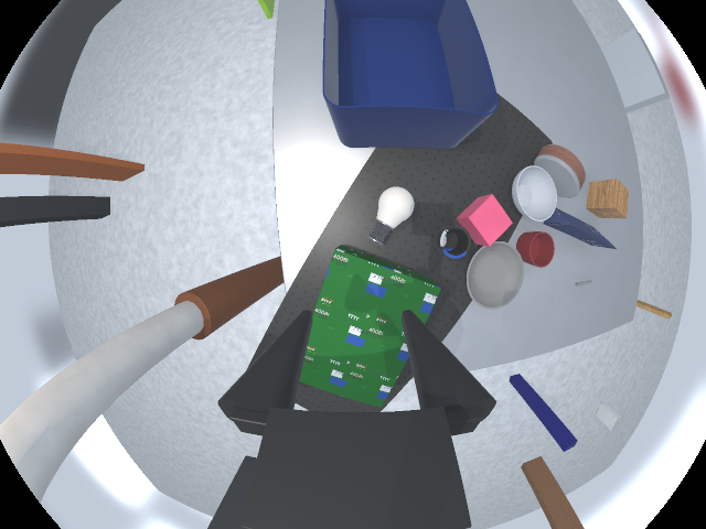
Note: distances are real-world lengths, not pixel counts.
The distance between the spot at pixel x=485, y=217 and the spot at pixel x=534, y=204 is 12.5 centimetres.
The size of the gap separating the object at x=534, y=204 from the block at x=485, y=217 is 2.9 centimetres.
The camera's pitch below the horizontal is 80 degrees.
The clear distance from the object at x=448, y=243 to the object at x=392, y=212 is 4.5 centimetres.
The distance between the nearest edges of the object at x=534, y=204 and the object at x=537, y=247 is 1.6 centimetres.
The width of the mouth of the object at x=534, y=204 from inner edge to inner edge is 7.8 centimetres.
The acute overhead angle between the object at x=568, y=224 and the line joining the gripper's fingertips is 12 degrees.
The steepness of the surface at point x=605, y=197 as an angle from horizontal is 90 degrees.
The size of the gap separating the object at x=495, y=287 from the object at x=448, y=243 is 1.6 centimetres.
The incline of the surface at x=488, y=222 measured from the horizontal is 0 degrees.
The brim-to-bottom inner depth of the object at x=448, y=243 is 3.5 centimetres.
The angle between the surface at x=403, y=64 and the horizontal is 0 degrees.
